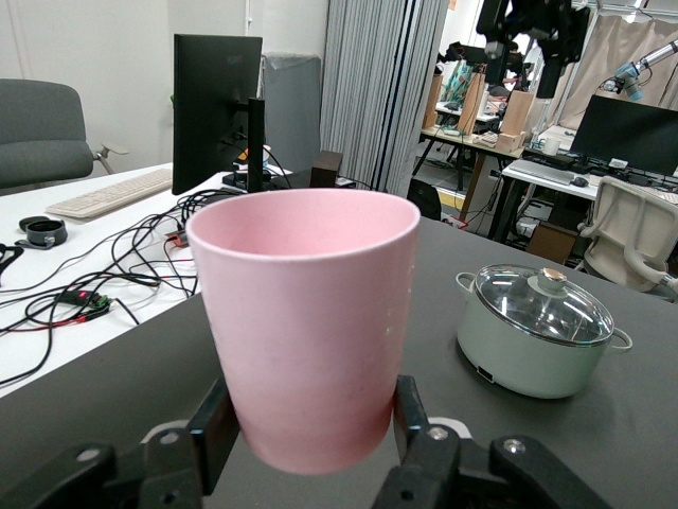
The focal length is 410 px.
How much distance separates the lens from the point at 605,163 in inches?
89.25

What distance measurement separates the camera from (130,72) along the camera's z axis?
2.258 m

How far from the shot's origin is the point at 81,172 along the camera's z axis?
190.9cm

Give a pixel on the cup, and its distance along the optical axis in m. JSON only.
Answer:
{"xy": [308, 308], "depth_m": 0.100}

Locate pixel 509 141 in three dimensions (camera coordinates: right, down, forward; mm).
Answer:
(1001, -705, 2455)

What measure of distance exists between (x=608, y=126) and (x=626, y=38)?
4.657 feet

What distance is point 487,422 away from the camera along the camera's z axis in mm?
644

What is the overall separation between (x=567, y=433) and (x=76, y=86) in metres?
2.494

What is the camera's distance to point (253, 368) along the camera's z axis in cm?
11.4

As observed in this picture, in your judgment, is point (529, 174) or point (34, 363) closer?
point (34, 363)

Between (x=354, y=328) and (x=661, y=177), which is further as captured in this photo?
(x=661, y=177)

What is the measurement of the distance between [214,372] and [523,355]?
496mm

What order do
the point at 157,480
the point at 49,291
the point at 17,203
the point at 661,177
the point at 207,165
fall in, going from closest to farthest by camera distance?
the point at 157,480
the point at 49,291
the point at 207,165
the point at 17,203
the point at 661,177

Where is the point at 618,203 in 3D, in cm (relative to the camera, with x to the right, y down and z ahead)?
(121.6, -24.7, 179.5)

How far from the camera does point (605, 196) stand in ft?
6.000

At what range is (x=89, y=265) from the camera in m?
0.861

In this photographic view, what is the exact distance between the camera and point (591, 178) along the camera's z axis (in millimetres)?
2240

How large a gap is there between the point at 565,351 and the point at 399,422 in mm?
603
